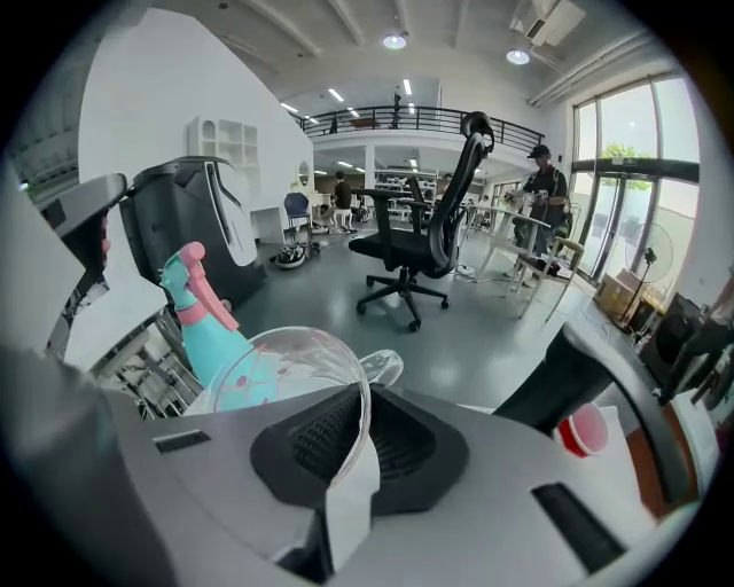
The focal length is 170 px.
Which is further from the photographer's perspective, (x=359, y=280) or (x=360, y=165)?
(x=360, y=165)

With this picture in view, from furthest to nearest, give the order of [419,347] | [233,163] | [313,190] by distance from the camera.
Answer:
1. [313,190]
2. [233,163]
3. [419,347]

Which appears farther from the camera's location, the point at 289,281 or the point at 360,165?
the point at 360,165

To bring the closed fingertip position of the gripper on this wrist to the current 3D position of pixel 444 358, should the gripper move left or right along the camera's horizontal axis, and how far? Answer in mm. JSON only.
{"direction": "right", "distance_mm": 396}

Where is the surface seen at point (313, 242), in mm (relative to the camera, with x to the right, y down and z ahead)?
(-751, -776, 2281)

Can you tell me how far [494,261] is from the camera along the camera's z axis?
219.1 cm

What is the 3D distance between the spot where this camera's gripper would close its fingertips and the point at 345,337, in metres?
0.840

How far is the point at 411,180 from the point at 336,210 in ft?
7.452

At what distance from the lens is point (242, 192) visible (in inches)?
75.42

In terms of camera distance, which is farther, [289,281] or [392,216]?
[392,216]

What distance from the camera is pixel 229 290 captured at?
1.032m

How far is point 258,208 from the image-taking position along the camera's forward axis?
6.320 feet

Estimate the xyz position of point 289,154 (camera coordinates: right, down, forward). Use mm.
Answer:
(-1538, -2845, 2642)

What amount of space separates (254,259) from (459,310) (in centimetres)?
167.8

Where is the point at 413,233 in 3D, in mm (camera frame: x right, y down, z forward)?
(334, -471, 1186)

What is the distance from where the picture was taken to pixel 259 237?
251.1 cm

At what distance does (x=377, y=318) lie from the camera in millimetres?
1075

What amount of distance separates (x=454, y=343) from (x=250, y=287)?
1.527m

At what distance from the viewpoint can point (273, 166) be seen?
91.18 inches

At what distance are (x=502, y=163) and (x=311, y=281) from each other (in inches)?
265.50

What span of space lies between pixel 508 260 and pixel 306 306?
3035 millimetres

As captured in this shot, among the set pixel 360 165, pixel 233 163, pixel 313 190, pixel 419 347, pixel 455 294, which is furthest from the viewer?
pixel 360 165

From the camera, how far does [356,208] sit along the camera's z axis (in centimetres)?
485.6

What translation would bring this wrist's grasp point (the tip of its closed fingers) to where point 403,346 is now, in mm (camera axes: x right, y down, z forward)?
(194, 204, 768)

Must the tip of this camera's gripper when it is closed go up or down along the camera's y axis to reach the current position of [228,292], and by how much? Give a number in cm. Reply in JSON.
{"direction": "up", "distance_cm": 8.9}

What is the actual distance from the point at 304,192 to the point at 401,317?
3.726 m

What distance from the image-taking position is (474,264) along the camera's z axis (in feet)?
6.631
